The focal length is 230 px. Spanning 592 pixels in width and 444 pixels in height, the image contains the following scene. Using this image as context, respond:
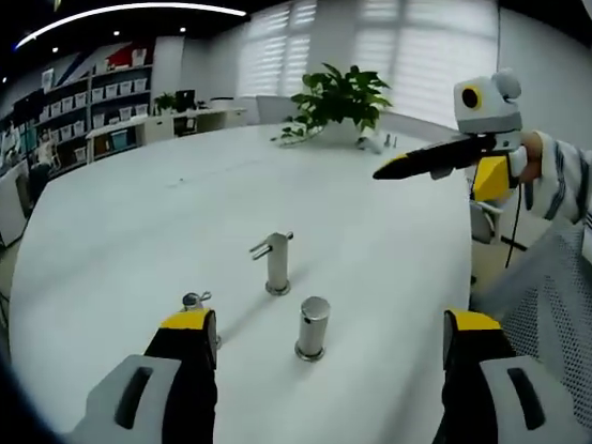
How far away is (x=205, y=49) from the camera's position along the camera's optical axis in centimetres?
403.2

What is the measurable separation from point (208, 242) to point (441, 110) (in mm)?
2444

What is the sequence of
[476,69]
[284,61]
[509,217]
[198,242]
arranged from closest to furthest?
[198,242], [476,69], [509,217], [284,61]

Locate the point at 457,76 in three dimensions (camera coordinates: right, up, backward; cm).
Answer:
(156.9, 147.9, -149.4)

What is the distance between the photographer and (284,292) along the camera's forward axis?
0.232 m

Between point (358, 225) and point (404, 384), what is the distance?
0.260 m

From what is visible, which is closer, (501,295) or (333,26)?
(501,295)

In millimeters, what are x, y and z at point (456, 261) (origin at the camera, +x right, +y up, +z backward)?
(244, -64, -282)

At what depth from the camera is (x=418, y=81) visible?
180.0 centimetres

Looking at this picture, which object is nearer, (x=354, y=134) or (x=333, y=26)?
(x=354, y=134)

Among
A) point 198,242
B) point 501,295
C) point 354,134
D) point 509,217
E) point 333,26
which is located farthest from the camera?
point 333,26

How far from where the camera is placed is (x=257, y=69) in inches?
125.38

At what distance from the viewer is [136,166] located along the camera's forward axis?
574 mm

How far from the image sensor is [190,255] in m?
0.273

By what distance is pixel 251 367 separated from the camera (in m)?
0.158

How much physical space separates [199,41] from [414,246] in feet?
20.799

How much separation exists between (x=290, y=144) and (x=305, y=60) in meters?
2.598

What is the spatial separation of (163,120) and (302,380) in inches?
115.40

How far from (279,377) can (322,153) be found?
0.722m

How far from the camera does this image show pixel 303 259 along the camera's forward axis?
0.929 ft

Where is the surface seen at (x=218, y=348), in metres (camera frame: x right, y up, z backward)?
(-0.071, -0.110, -0.170)

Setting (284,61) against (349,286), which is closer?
(349,286)

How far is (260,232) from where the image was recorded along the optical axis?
328mm
